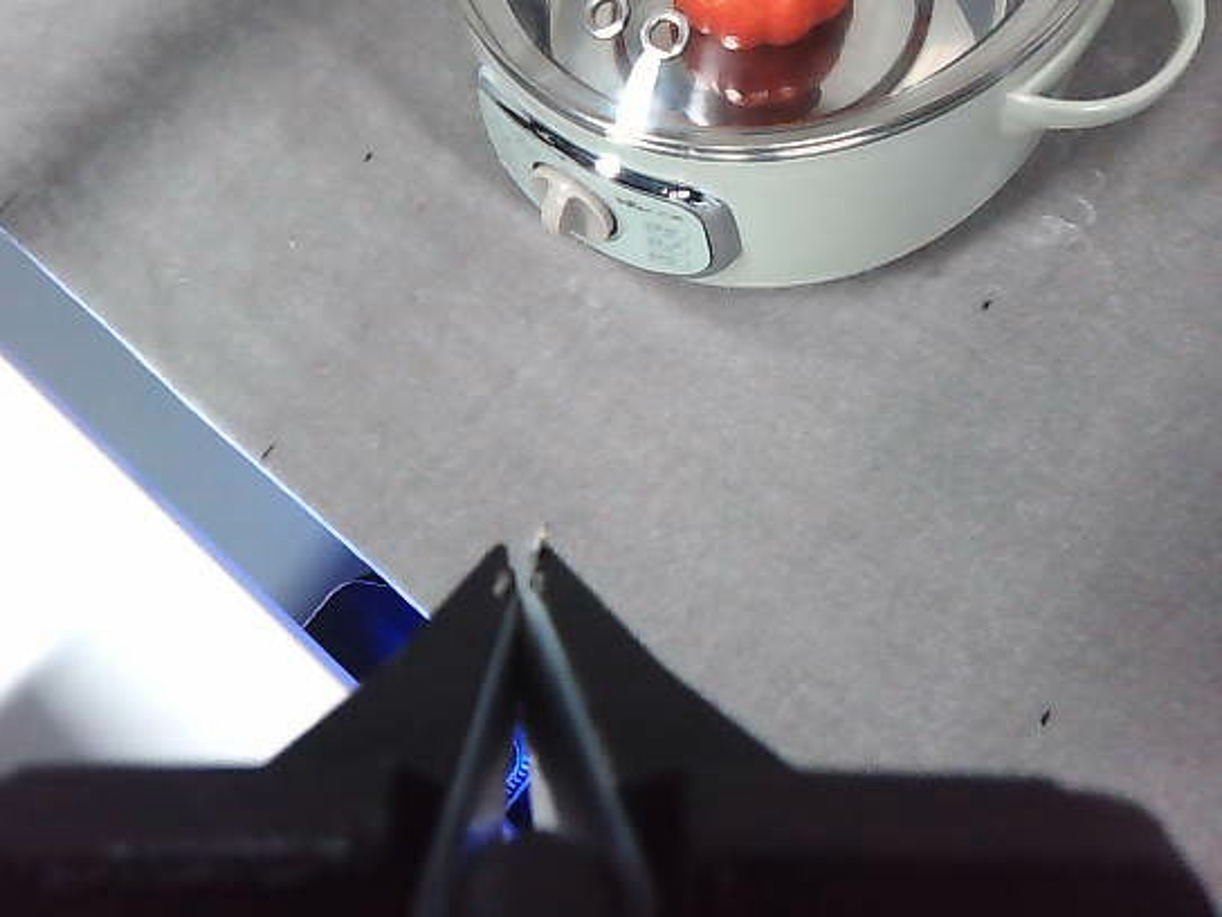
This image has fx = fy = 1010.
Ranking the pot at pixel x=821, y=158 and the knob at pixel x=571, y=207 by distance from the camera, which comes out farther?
That's the knob.
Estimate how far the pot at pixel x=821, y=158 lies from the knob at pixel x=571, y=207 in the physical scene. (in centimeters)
Best guess: 9.9 centimeters.
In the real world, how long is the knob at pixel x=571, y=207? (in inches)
About 1.4 inches, I think.
